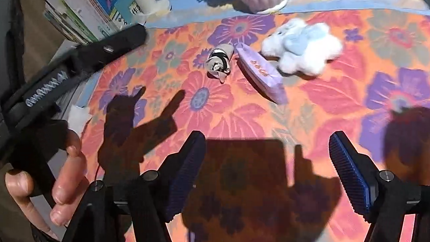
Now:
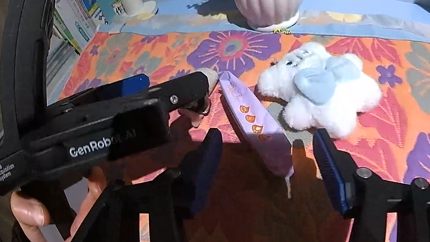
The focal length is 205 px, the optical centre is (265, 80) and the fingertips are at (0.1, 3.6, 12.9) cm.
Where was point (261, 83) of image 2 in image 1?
[263, 48]
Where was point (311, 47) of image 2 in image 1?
[295, 21]
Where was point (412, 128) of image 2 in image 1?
[370, 69]
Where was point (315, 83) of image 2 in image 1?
[295, 43]
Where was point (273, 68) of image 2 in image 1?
[270, 37]
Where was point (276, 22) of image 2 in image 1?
[270, 6]
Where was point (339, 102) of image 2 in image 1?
[311, 52]
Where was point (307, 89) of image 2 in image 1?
[290, 46]
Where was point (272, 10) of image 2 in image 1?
out of view
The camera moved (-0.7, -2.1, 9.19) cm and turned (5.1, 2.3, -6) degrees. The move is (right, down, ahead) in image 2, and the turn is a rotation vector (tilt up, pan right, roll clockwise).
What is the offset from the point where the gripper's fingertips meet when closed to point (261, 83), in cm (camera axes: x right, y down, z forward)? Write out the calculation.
Match in image 1: (263, 48)
Lens distortion: small
Corrected for the turn = (263, 48) rotated by (-5.1, -2.3, 6) degrees = (257, 66)
Disparity in y = 66 - 83 = -17 px
Pixels from centre = 66 - 80 = -14 px
Depth = (focal length × move down - pixels from centre × move ahead) / disparity = (205 × (-2.1) - (-14) × 9.19) / (-17) = (-430.5 - (-128.66)) / (-17) = -301.84 / (-17) = 17.8 cm
Right of the camera = (x - centre x) × depth / focal length = (261 - 265) × 17.8 / 205 = -0.3 cm
Down from the camera = (y - centre y) × depth / focal length = (83 - 80) × 17.8 / 205 = 0.3 cm
From the fingertips = (right, down, depth) - fingertips = (-0.3, 0.3, 17.8) - (0.1, 3.6, 12.9) = (-0.4, -3.3, 4.9) cm
Would the fingertips close on that exact spot? no
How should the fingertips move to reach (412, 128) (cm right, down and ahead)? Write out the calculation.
Match in image 1: (370, 69)
Lens distortion: too large to triangulate
Estimated depth ≈ 13.8 cm
Right of the camera ≈ 12.5 cm
Down from the camera ≈ 4.1 cm
From the fingertips = (right, down, depth) - fingertips = (12.5, 4.1, 13.8) - (0.1, 3.6, 12.9) = (12.4, 0.5, 0.9) cm
Would the fingertips close on that exact spot? no
